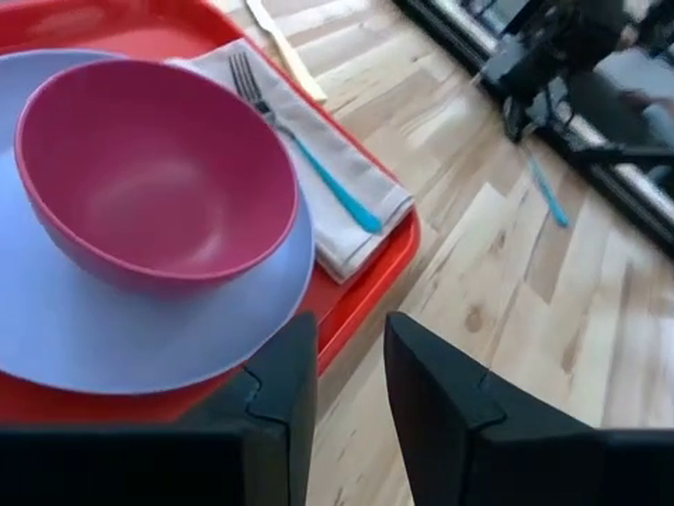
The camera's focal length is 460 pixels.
- range to the spot at (166, 76): 278 mm
- the spot at (127, 248) camera depth: 281 mm
- range to the spot at (320, 474): 285 mm
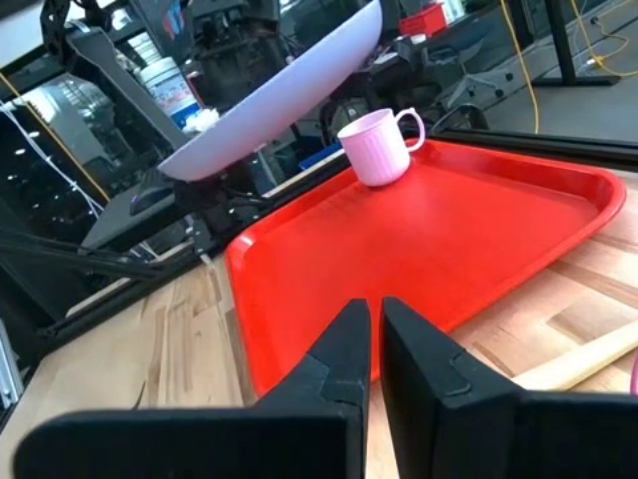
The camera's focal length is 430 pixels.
- range to the spot at (472, 338): 315 mm
- the spot at (287, 347) camera depth: 410 mm
- range to the spot at (524, 296): 326 mm
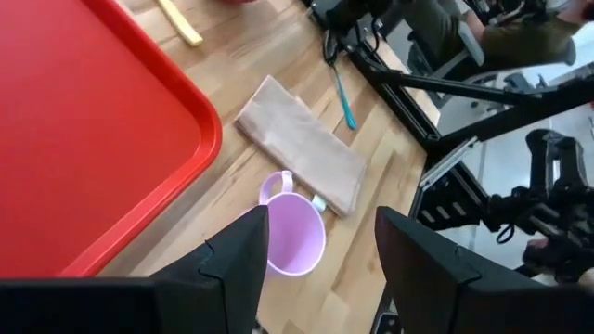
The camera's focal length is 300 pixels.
- range to the spot at (407, 244): 79 mm
- the spot at (247, 63) camera depth: 474 mm
- range to the spot at (342, 64): 628 mm
